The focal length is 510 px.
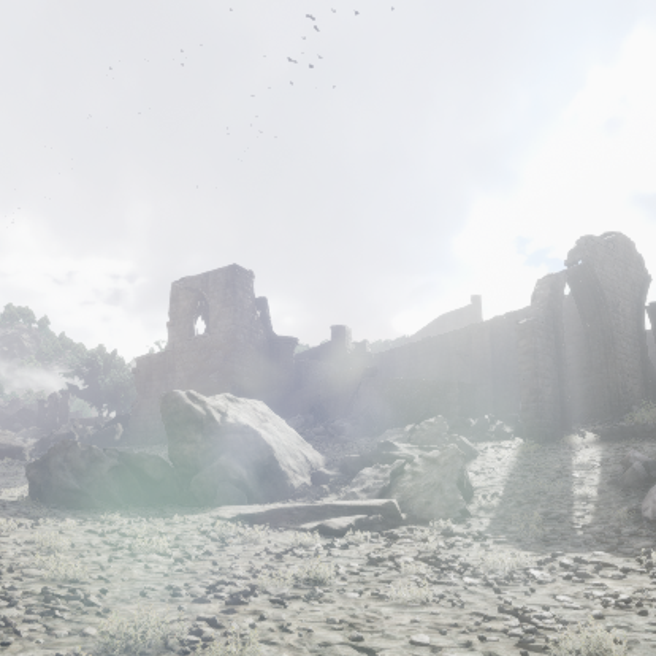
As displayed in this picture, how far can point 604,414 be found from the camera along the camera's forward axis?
18043 mm

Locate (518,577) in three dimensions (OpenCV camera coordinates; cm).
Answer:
(187, 247, 479)

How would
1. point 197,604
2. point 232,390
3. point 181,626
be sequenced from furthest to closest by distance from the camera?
point 232,390 → point 197,604 → point 181,626

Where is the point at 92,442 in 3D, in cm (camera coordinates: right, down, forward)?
(-1744, 861, 3586)

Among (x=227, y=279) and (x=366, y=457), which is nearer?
(x=366, y=457)

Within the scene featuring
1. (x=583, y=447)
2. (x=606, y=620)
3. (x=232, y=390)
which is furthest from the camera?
(x=232, y=390)

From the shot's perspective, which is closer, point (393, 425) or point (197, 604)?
point (197, 604)

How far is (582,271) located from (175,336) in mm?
25105

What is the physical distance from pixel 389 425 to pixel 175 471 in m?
11.5

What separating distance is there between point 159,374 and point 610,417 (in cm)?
2883

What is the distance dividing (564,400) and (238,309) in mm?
21454

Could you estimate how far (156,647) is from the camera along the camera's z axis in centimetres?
269

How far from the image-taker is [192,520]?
1038 centimetres

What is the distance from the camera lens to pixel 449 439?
48.9ft

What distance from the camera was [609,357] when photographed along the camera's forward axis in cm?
1858

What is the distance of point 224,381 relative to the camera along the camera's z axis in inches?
1224

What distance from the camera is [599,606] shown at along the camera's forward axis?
3.81 meters

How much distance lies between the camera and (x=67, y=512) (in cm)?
1077

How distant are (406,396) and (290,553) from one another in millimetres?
15931

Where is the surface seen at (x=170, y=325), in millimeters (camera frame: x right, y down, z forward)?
(-10970, 32, 34892)

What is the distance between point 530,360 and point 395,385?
7617 millimetres

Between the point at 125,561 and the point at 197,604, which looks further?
the point at 125,561

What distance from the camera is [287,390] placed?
111 feet
